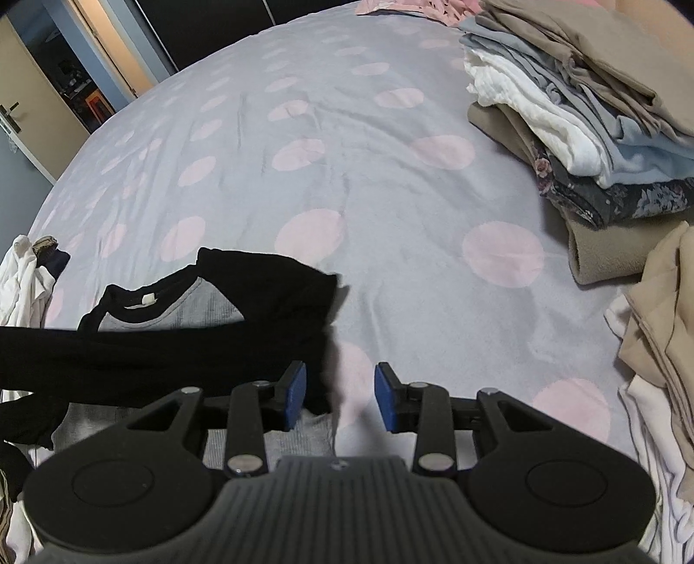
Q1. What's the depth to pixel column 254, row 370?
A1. 240 millimetres or so.

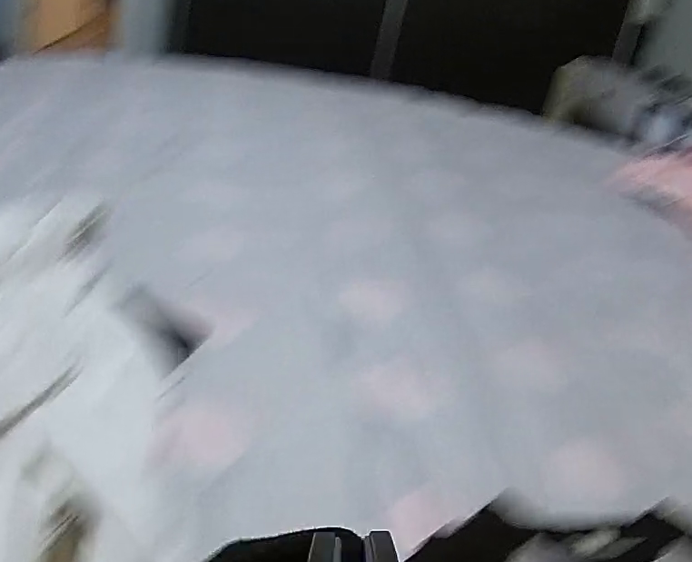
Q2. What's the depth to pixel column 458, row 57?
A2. 2392 millimetres or so.

